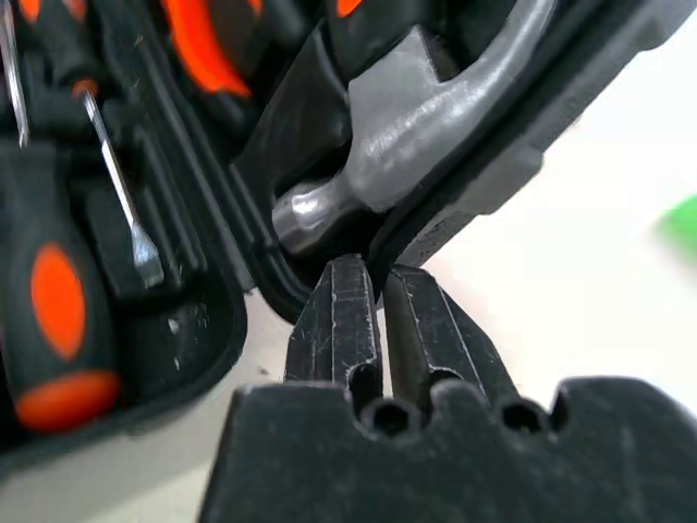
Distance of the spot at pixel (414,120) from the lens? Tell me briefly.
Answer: Estimated at 9.1 centimeters.
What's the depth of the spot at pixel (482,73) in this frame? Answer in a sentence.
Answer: Its depth is about 8.4 centimeters.
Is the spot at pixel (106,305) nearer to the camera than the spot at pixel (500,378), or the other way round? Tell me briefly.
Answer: The spot at pixel (500,378), it seems.
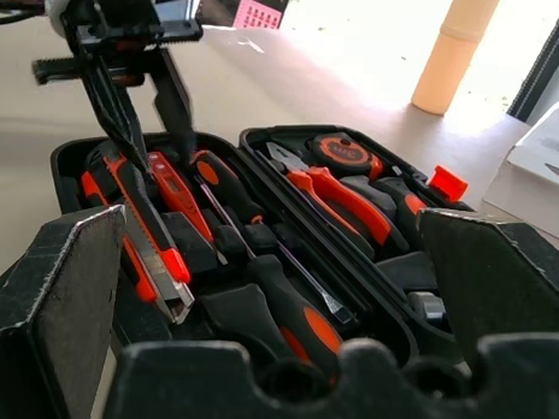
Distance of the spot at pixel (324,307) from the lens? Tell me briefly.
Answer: Estimated at 26.8 centimeters.
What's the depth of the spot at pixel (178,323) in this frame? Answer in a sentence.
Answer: Its depth is about 23.4 centimeters.
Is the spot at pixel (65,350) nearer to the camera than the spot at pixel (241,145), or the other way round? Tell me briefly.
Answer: The spot at pixel (65,350), it seems.
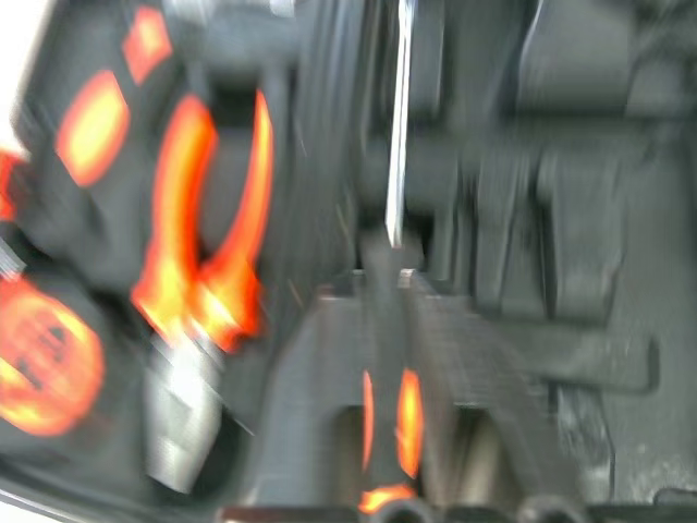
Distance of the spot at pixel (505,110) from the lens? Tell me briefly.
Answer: Estimated at 14.0 centimeters.
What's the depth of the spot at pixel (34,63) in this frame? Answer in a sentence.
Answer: Its depth is about 17.3 centimeters.
